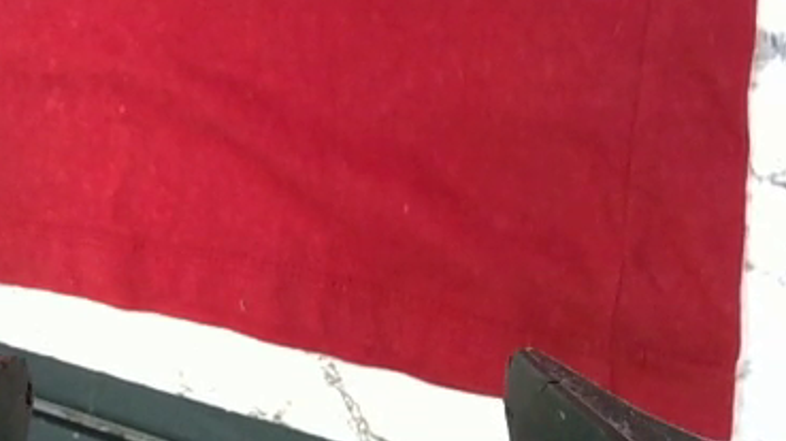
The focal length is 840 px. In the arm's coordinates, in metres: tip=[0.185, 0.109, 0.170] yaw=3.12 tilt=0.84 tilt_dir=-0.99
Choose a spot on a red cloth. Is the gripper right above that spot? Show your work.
Red cloth: at (341, 50)
Where the gripper would land: (530, 232)
Offset right in the picture ≈ -0.070 m
Offset up in the picture ≈ 0.060 m
Picture right, in the arm's axes = (cos(yaw), sin(yaw)) = (cos(3.12), sin(3.12)) = (-1.000, 0.022)
Picture up, in the arm's axes = (-sin(yaw), cos(yaw)) = (-0.022, -1.000)
Move = offset right × picture right + offset up × picture up = -0.070 × (-1.000, 0.022) + 0.060 × (-0.022, -1.000) = (0.069, -0.062) m
Target = tip + move = (0.185, 0.109) + (0.069, -0.062) = (0.254, 0.047) m
Length of the move = √(0.069² + (-0.062)²) = 0.093 m
Lined up (within 0.02 m)? 0.093 ≥ 0.02, so no
